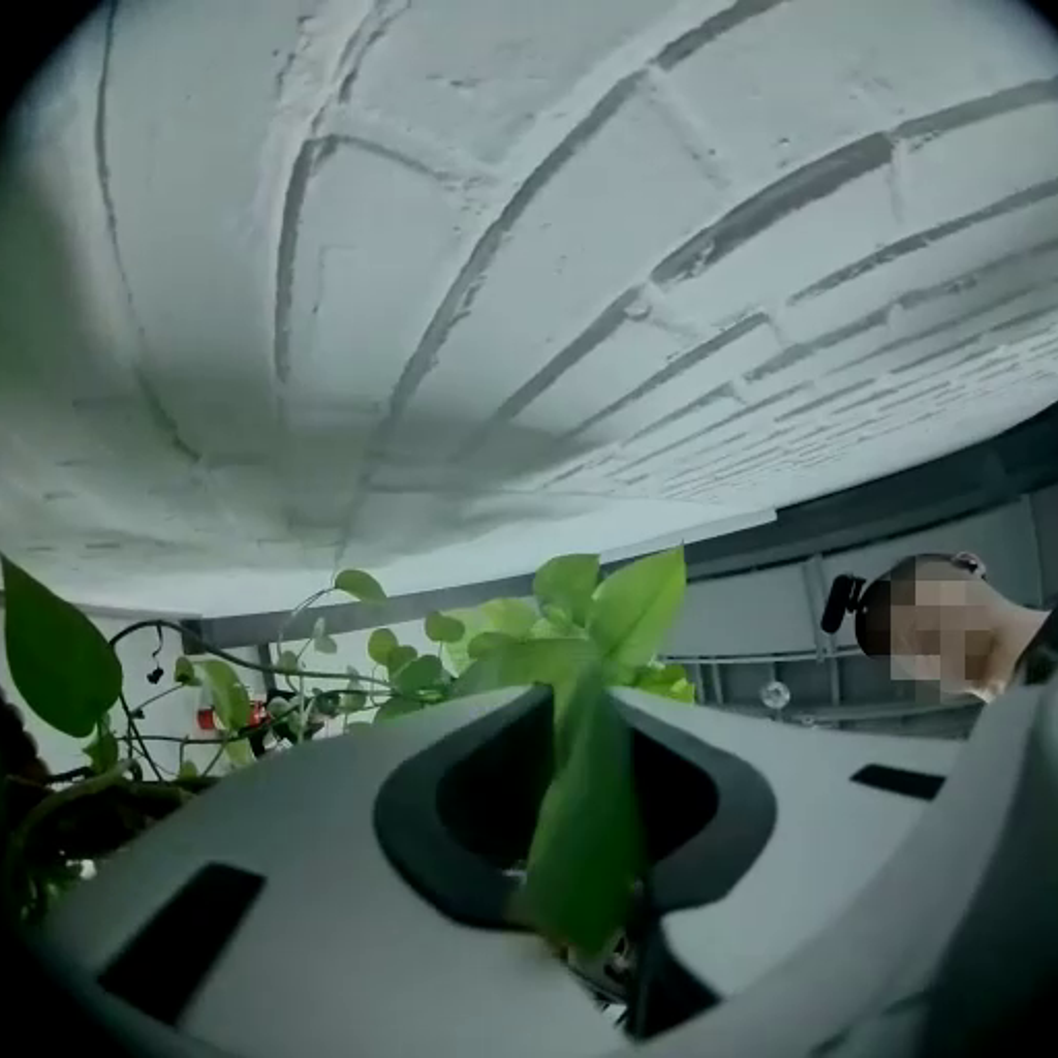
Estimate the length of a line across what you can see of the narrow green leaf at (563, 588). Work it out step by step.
Physical size ≈ 9.7 cm
Edges: (559, 609), (571, 554)
Size in the image = √((571 − 559)² + (609 − 554)²) = 56 px
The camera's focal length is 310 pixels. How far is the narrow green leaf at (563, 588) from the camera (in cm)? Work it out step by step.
Depth = focal length × physical size ÷ size in the image = 310 × 9.7 ÷ 56 = 53.7 cm
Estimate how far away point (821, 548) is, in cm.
160.6
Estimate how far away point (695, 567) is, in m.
2.403
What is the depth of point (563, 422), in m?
0.229
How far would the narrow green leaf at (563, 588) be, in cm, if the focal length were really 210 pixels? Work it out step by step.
Depth = focal length × physical size ÷ size in the image = 210 × 9.7 ÷ 56 = 36.4 cm
